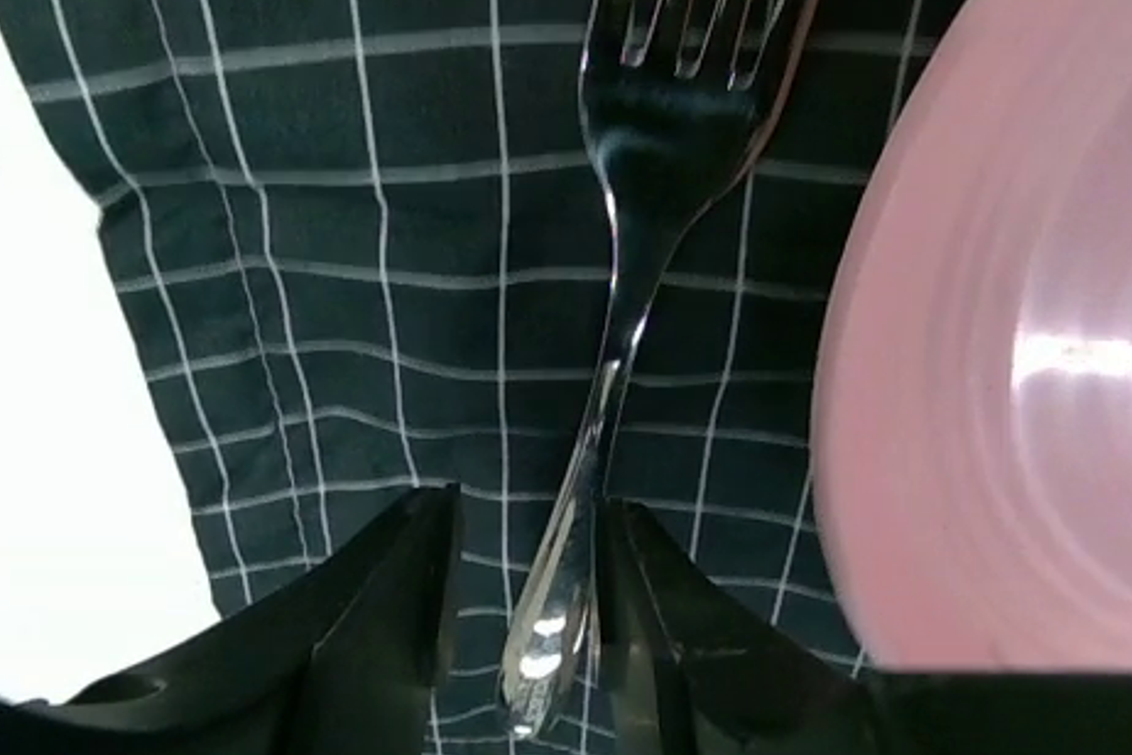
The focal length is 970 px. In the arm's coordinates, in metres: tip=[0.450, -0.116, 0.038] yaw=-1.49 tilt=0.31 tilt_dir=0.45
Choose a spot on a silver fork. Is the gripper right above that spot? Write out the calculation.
Silver fork: pixel (621, 302)
Where the gripper would land: (531, 466)
Error right in the picture ≈ 0.014 m
Error up in the picture ≈ 0.033 m
Picture right, in the arm's axes = (cos(yaw), sin(yaw)) = (cos(-1.49), sin(-1.49)) = (0.081, -0.997)
Picture up, in the arm's axes = (-sin(yaw), cos(yaw)) = (0.997, 0.081)
Move = error right × picture right + error up × picture up = 0.014 × (0.081, -0.997) + 0.033 × (0.997, 0.081) = (0.034, -0.011) m
Target = tip + move = (0.450, -0.116) + (0.034, -0.011) = (0.484, -0.127) m
Distance to move = √(0.034² + (-0.011)²) = 0.036 m
Lined up (within 0.02 m)? 0.036 ≥ 0.02, so no
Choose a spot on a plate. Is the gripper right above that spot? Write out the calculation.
Plate: pixel (1098, 351)
Where the gripper would land: (531, 466)
Error right in the picture ≈ 0.079 m
Error up in the picture ≈ 0.032 m
Picture right, in the arm's axes = (cos(yaw), sin(yaw)) = (cos(-1.49), sin(-1.49)) = (0.081, -0.997)
Picture up, in the arm's axes = (-sin(yaw), cos(yaw)) = (0.997, 0.081)
Move = error right × picture right + error up × picture up = 0.079 × (0.081, -0.997) + 0.032 × (0.997, 0.081) = (0.038, -0.076) m
Target = tip + move = (0.450, -0.116) + (0.038, -0.076) = (0.488, -0.192) m
Distance to move = √(0.038² + (-0.076)²) = 0.085 m
Lined up (within 0.02 m)? 0.085 ≥ 0.02, so no
